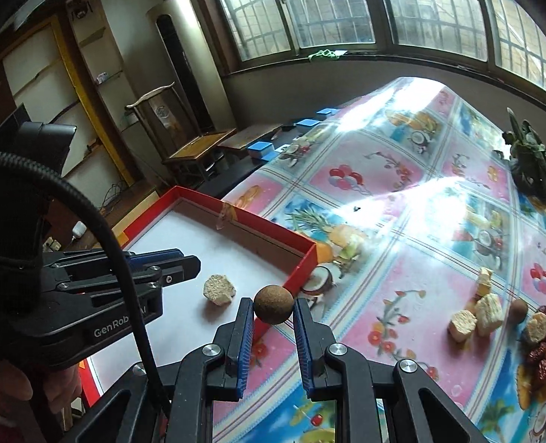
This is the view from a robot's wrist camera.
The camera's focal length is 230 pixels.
In camera coordinates, the round brown fruit at (273, 311) has a depth of 4.4 inches.
Taking depth into account, the round brown fruit at (273, 311) and pixel (298, 107) are 64.7 inches apart.
In camera coordinates, pixel (252, 139) has a depth of 50.7 inches.
